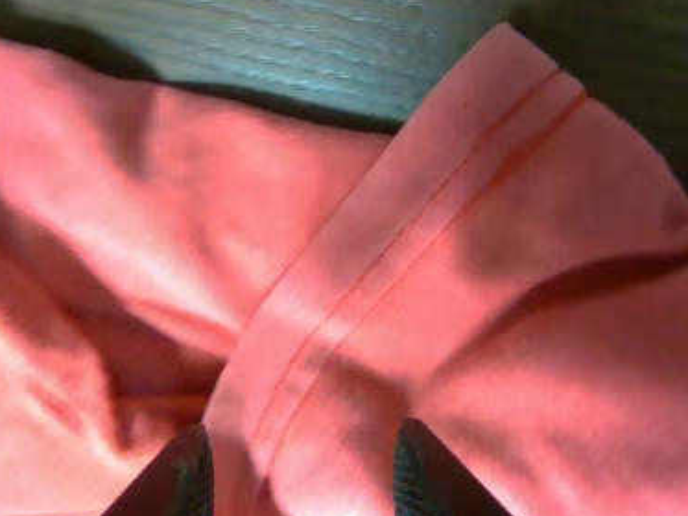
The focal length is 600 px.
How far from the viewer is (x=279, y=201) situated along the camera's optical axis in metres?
0.12

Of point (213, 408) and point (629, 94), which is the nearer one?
point (629, 94)

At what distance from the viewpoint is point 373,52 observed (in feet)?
0.38

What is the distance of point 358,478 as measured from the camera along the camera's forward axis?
0.403 feet

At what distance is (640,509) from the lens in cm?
10.4

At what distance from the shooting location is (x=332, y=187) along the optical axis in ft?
0.39

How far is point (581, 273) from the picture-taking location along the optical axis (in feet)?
0.36

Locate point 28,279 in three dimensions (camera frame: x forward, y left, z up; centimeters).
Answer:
(12.4, 6.8, -0.5)

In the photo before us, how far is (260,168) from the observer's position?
0.12 m

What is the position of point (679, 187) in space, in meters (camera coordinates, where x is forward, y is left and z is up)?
(0.108, -0.058, 0.012)

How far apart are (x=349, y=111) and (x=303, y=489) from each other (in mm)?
79

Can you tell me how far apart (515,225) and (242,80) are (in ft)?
0.20

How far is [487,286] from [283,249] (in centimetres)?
4.0

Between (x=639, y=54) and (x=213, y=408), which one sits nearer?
(x=639, y=54)

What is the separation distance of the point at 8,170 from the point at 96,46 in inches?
1.29

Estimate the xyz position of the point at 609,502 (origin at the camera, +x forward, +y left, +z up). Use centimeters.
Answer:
(10.4, -4.5, -4.1)

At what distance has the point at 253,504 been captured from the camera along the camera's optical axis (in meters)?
0.13

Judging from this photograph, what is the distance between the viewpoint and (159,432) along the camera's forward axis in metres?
0.13

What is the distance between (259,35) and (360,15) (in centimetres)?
2.1
